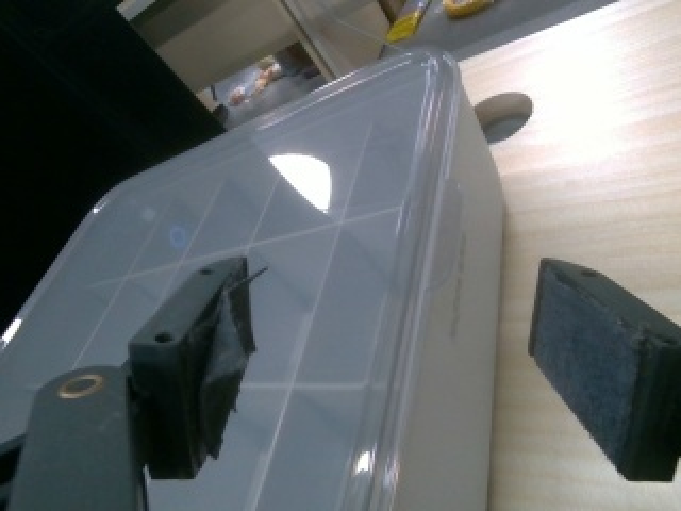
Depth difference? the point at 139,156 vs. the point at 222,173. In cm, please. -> 122.1
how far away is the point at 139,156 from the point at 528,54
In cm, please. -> 148.2
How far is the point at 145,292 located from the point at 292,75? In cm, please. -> 195.8
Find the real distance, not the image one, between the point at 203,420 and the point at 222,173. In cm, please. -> 26.4
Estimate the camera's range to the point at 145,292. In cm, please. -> 31.4
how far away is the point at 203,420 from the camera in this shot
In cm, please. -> 7.4
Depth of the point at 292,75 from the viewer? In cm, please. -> 208.4
